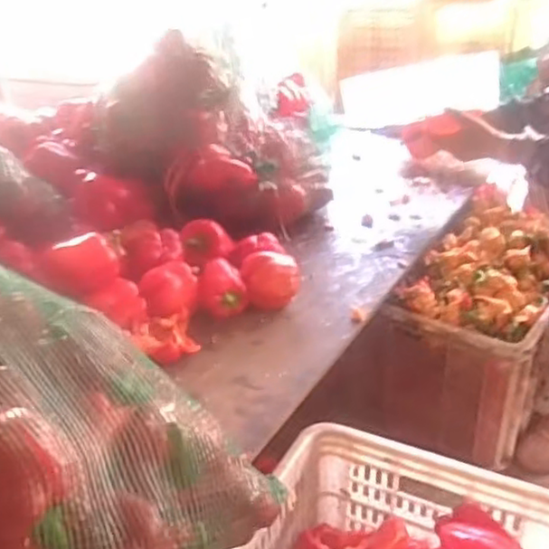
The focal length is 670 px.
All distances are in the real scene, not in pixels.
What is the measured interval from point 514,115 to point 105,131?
2.944 feet

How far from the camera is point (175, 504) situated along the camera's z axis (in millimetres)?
554

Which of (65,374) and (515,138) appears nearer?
(65,374)

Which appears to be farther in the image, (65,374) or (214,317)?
(214,317)

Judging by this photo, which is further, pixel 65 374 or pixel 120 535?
pixel 65 374

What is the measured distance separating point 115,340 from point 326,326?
423 mm

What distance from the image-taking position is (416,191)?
1430 millimetres

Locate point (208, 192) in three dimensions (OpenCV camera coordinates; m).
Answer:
(-0.120, -0.149, 1.213)

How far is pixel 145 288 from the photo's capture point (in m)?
1.005

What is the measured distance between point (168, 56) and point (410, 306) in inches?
24.37

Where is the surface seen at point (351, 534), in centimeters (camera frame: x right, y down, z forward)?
(10.7, 36.2, 93.4)

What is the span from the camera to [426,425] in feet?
3.906

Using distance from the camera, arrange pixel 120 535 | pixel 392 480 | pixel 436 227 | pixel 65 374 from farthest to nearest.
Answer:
pixel 436 227 > pixel 392 480 > pixel 65 374 > pixel 120 535

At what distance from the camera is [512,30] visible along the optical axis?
253.7cm

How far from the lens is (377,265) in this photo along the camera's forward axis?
3.818ft

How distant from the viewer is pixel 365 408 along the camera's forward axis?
1.226 metres

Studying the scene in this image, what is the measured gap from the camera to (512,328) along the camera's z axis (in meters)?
1.169

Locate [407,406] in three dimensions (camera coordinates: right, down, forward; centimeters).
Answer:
(23.8, 23.6, 119.9)

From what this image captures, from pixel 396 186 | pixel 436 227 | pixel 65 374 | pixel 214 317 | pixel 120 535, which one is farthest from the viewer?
pixel 396 186

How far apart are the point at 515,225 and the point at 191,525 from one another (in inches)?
41.32

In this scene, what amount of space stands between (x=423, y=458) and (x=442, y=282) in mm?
466

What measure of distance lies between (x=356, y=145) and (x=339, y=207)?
14.13 inches

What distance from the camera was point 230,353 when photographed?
37.66 inches
